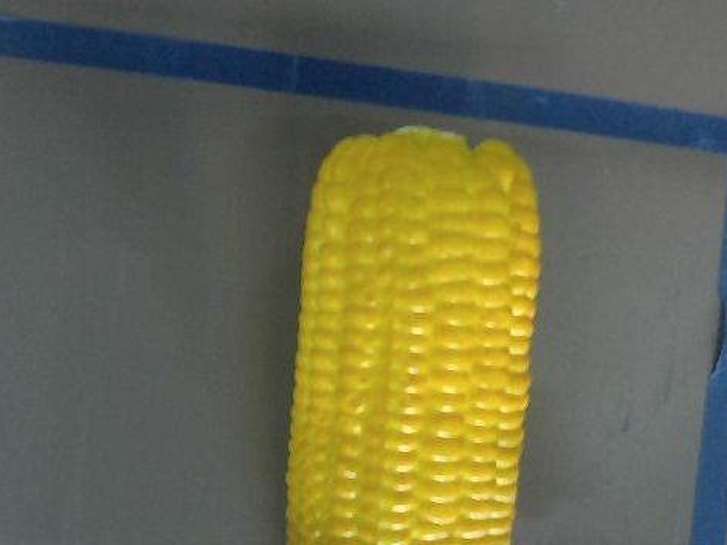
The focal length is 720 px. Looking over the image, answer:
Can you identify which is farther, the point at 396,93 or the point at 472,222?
the point at 396,93

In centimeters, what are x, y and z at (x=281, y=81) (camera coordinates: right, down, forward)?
(-2.0, -4.7, 18.2)

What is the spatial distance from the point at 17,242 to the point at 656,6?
173mm

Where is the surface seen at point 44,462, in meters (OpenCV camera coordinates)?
(-0.077, 0.046, 0.174)

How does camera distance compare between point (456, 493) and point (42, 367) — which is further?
point (42, 367)

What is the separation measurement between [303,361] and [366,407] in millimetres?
19

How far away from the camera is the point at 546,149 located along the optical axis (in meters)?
0.186

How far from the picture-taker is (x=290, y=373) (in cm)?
17.9

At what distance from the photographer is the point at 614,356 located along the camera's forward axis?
0.607ft

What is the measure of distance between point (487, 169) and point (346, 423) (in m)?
0.057

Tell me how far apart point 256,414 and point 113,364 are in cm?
3.7

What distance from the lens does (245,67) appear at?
18.1 cm

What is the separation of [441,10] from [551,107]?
38 mm

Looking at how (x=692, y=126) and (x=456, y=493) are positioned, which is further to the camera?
(x=692, y=126)

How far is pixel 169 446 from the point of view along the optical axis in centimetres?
17.6

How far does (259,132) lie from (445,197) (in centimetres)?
6.4

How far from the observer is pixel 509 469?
0.472 feet

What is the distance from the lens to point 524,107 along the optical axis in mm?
186

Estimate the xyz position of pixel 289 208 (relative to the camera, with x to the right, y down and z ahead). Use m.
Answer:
(-0.018, -0.016, 0.181)

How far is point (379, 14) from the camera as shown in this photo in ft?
0.605

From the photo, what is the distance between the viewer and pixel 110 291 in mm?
177
